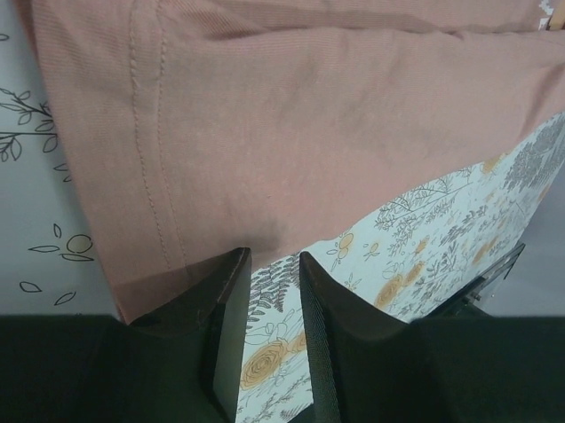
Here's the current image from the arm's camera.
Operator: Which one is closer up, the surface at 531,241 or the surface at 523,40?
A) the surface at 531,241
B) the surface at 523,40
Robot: B
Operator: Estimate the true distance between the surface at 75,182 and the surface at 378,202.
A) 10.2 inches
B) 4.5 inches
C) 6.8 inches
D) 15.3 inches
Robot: C
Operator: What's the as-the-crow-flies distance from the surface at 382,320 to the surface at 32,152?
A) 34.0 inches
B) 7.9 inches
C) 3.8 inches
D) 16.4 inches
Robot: C
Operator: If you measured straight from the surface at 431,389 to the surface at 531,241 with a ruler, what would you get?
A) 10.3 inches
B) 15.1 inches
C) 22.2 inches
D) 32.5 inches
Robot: D
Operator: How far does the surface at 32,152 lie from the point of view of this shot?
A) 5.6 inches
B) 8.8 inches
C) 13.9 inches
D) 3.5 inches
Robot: D
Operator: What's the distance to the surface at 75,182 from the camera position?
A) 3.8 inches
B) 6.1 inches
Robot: A
